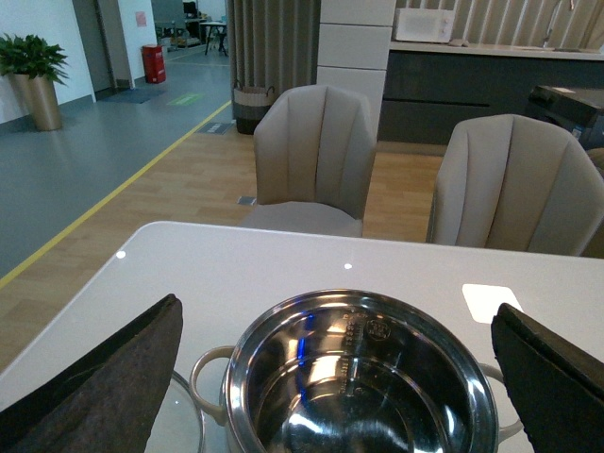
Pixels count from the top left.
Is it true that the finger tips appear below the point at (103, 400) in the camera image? no
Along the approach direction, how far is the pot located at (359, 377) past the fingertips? 8.4 in
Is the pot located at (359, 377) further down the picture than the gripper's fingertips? yes
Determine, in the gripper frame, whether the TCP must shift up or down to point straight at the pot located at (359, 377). down
